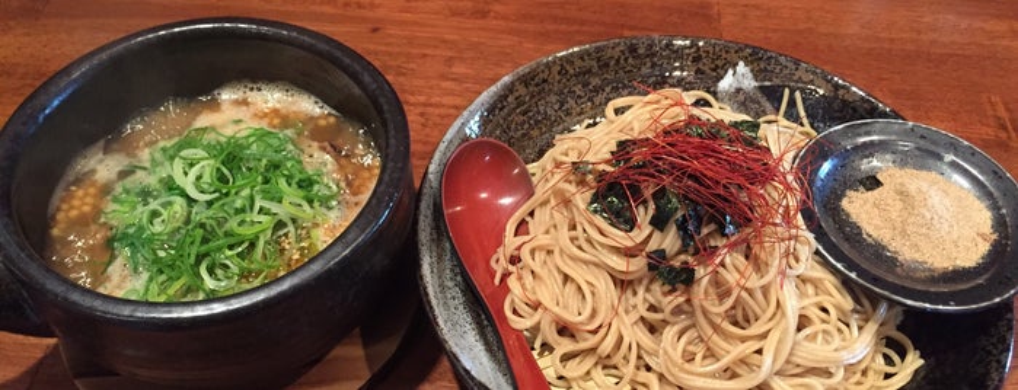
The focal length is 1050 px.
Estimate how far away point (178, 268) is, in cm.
33.1
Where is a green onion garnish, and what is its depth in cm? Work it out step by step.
Pixel: (217, 213)
Endpoints: (112, 248), (334, 184)
Size in pixels = √((334 − 112)² + (248 − 184)²) = 231 px
Physical size ≈ 7.6 cm
Distance = focal length × physical size / size in pixels = 1050 × 7.6 / 231 = 34.5 cm
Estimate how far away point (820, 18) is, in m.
0.539
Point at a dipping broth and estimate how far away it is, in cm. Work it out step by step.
Pixel: (211, 195)
Endpoints: (45, 248), (372, 143)
Size in pixels = √((372 − 45)² + (248 − 143)²) = 343 px
Physical size ≈ 11.6 cm
Distance = focal length × physical size / size in pixels = 1050 × 11.6 / 343 = 35.5 cm
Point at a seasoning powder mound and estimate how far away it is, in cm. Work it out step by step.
Pixel: (922, 219)
Endpoints: (846, 194), (991, 242)
Size in pixels = √((991 − 846)² + (242 − 194)²) = 153 px
Physical size ≈ 5.9 cm
Distance = focal length × physical size / size in pixels = 1050 × 5.9 / 153 = 40.5 cm
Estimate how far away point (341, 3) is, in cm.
53.4
